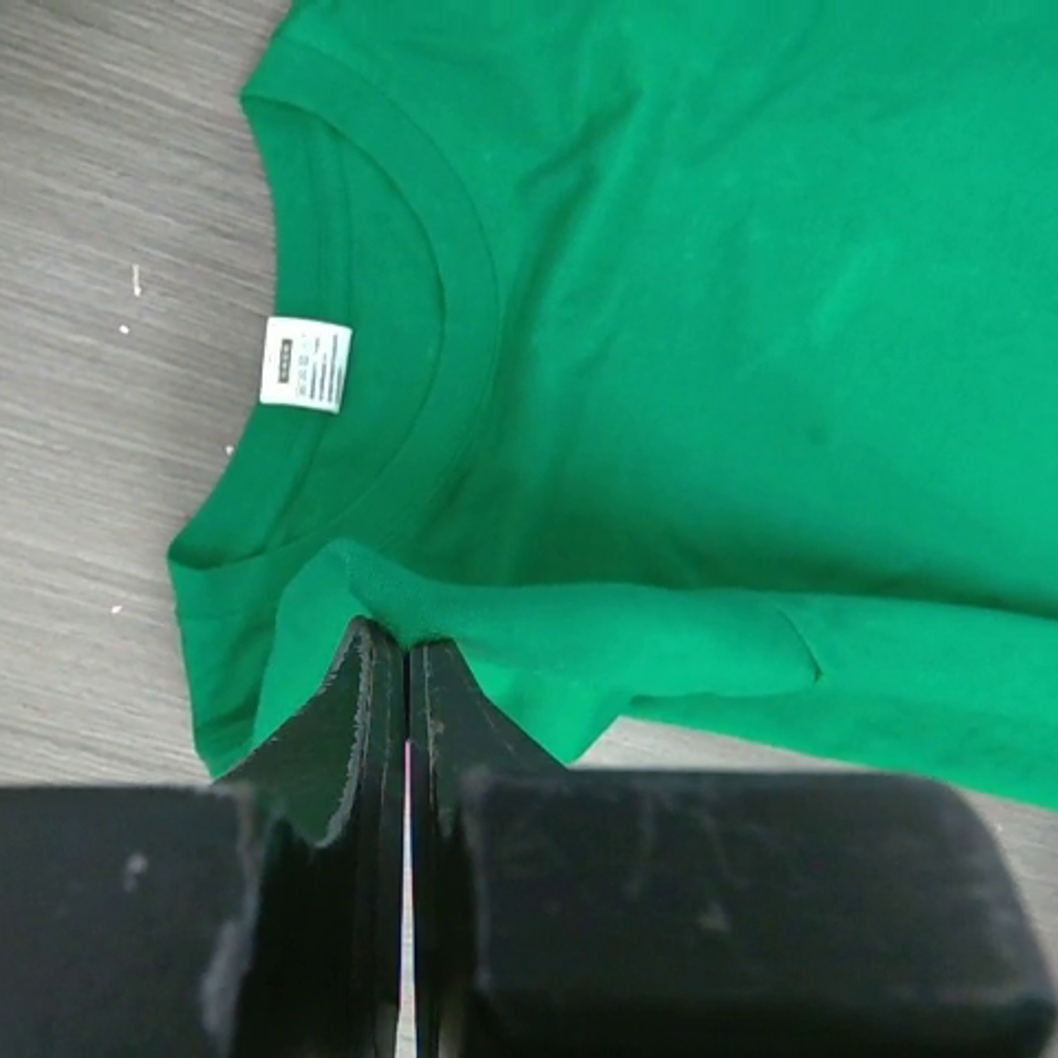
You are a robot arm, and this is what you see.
[request] Tell me how wide the white label at (x=307, y=364) is. Reply in plain English.
[reply] Something like 3.0 centimeters.
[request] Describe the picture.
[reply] A black gripper is at the edge of a green shirt with a white tag in its collar, lying on a grey wood-grain surface.
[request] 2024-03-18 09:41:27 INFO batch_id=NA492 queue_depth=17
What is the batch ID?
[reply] The batch ID is NA492.
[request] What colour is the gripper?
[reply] The gripper is black.
[request] Please report the distance between the lens and the white label at (x=307, y=364). Reply in plain English.
[reply] That's 30.3 centimeters.
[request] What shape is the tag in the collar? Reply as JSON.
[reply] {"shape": "rectangular"}
